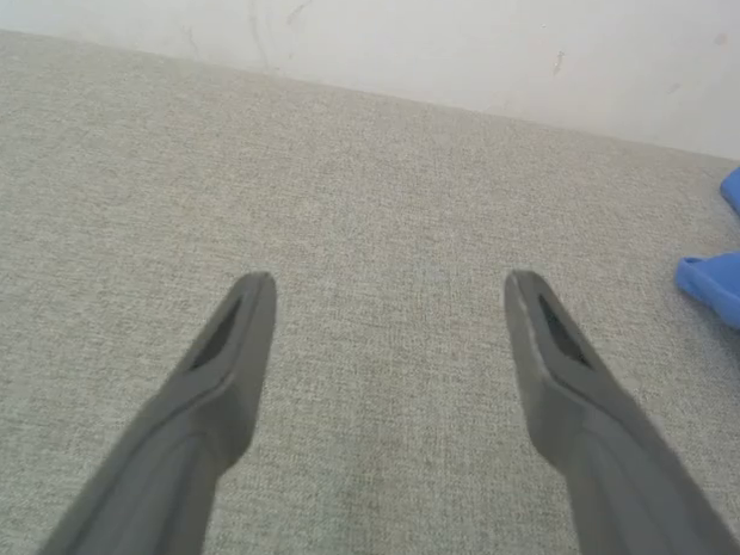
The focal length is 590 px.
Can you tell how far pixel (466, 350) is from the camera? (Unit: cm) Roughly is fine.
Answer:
21 cm
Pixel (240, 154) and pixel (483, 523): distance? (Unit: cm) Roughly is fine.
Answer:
20 cm
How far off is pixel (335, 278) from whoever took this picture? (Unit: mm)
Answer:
230 mm
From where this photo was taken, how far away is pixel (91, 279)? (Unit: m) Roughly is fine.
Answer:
0.22 m
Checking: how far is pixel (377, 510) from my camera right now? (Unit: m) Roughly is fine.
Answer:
0.17 m
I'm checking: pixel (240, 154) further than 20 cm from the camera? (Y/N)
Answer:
Y
